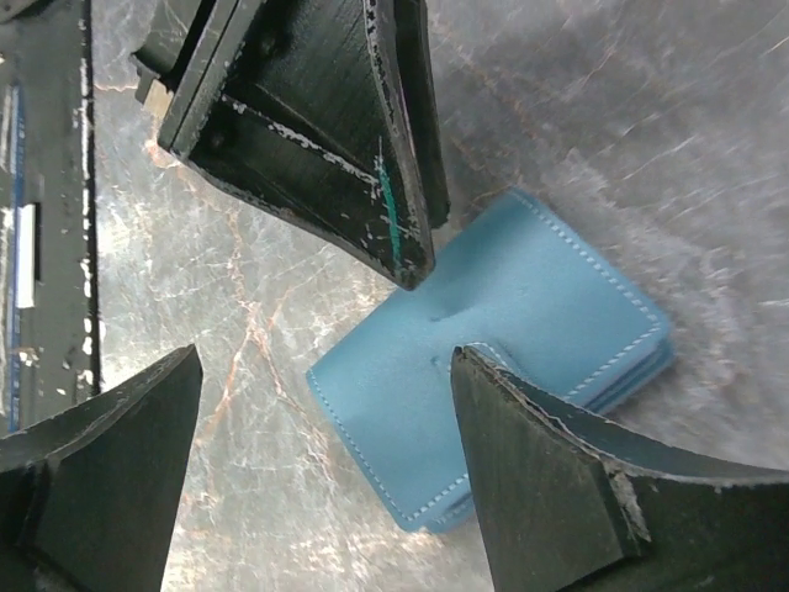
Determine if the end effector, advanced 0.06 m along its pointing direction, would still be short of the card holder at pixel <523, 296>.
No

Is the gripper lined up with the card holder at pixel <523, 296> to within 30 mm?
No

